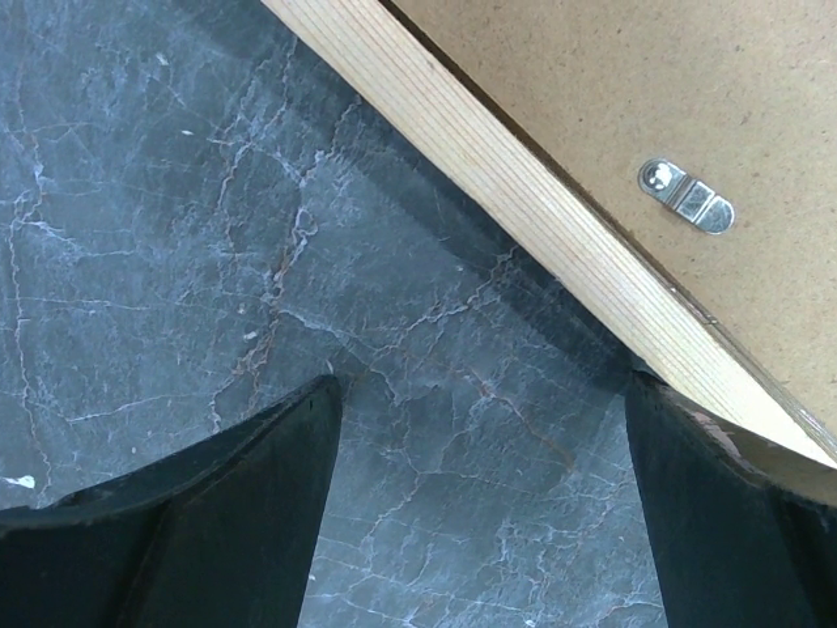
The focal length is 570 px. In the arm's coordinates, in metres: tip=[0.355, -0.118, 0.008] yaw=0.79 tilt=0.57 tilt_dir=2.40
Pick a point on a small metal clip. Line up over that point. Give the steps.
Small metal clip: pixel (685, 195)
Spot straight below the gripper: (481, 382)
Error right in the image ≈ 0.044 m
Error up in the image ≈ 0.051 m
Image right, in the arm's axes = (cos(yaw), sin(yaw)) = (cos(0.79), sin(0.79)) = (0.704, 0.710)
Image up, in the arm's axes = (-sin(yaw), cos(yaw)) = (-0.710, 0.704)
Move = error right * image right + error up * image up = 0.044 * (0.704, 0.710) + 0.051 * (-0.710, 0.704) = (-0.005, 0.067) m
New position = tip + move = (0.355, -0.118) + (-0.005, 0.067) = (0.350, -0.051) m
Length of the move = sqrt((-0.005)^2 + 0.067^2) = 0.067 m
Lined up already (within 0.02 m)? 0.067 >= 0.02, so no
